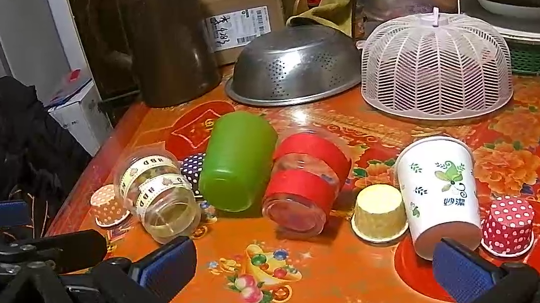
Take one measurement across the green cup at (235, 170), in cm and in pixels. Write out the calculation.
Real span ~ 10.0 cm
Edges: (226, 211), (250, 113)
Apparent span = sqrt((250 - 226)**2 + (211 - 113)**2) = 101 px
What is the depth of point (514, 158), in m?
0.364
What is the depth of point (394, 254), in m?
0.290
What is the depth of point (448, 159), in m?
0.273
